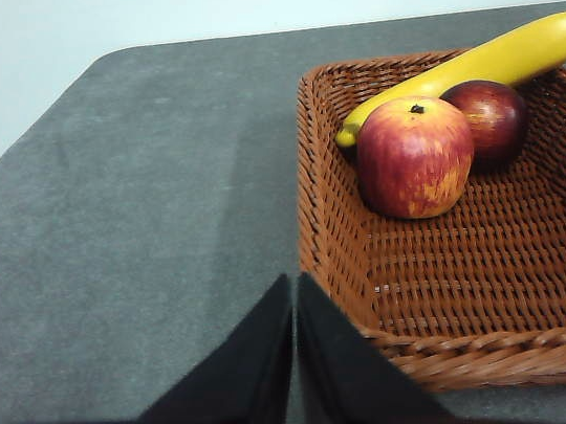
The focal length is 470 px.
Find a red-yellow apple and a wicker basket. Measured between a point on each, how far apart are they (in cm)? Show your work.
Red-yellow apple: at (414, 140), depth ≈ 26.5 cm
Wicker basket: at (495, 292), depth ≈ 24.9 cm
Gap in the image plane ≈ 8.9 cm
Depth gap = 26.5 − 24.9 = 1.6 cm
Distance = √(gap in the image plane² + depth gap²) = √(8.9² + 1.6²) = 9.0 cm
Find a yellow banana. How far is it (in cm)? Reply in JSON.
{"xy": [535, 47], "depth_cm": 33.0}
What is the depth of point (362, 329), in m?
0.175
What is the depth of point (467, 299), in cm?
24.7
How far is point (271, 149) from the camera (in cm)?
41.2
